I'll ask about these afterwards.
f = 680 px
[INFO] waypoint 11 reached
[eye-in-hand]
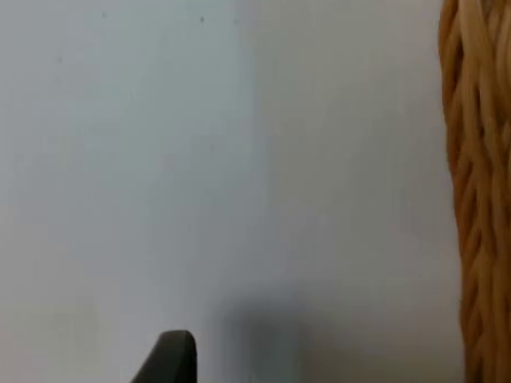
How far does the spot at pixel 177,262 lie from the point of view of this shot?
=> Around 14.7 cm.
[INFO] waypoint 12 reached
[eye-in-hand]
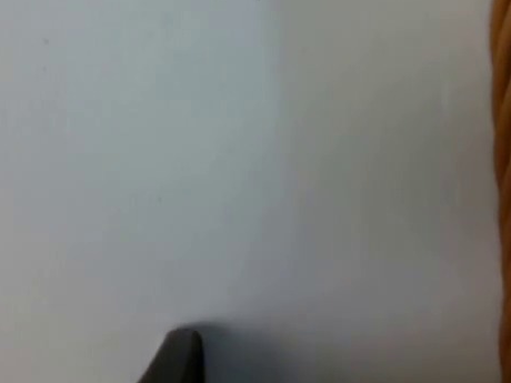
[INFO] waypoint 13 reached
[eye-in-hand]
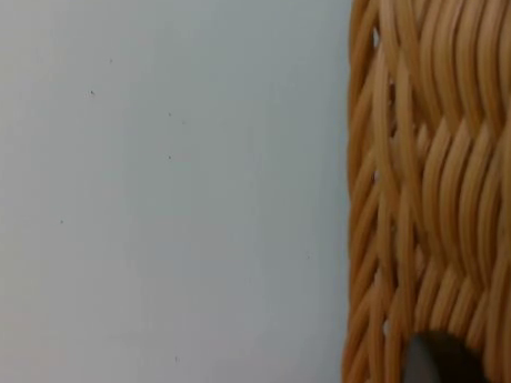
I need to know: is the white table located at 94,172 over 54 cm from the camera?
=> Nope.
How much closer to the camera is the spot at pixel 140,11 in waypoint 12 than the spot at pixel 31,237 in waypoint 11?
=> 2.6 cm.
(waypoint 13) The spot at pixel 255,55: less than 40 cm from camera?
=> Yep.
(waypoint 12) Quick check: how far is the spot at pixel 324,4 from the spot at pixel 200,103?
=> Around 2.7 cm.
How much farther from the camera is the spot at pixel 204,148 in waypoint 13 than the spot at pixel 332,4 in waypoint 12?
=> 14.5 cm.
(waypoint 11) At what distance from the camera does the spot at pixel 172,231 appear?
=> Around 14.6 cm.
